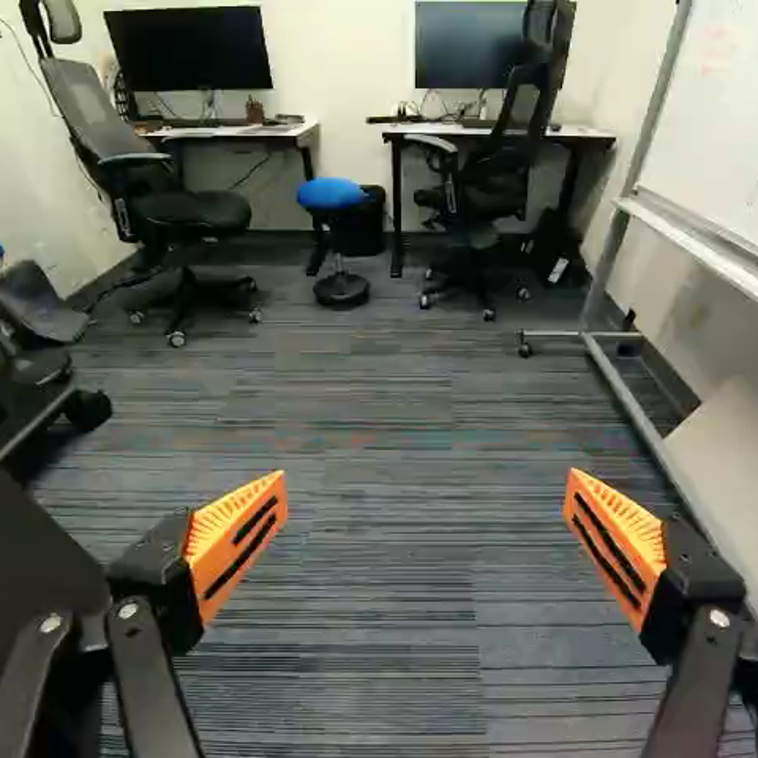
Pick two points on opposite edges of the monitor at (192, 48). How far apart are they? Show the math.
Actual size ≈ 80.6 cm
Edges: (116, 50), (266, 47)
Size in pixels = sqrt((266 - 116)^2 + (50 - 47)^2) = 150 px
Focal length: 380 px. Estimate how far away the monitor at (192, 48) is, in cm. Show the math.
Distance = focal length * actual size / size in pixels = 380 * 80.6 / 150 = 204.2 cm
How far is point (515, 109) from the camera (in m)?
1.489
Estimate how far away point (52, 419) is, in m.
1.181
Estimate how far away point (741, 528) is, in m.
0.977
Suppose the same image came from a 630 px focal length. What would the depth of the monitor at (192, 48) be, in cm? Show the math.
Distance = focal length * actual size / size in pixels = 630 * 80.6 / 150 = 338.5 cm
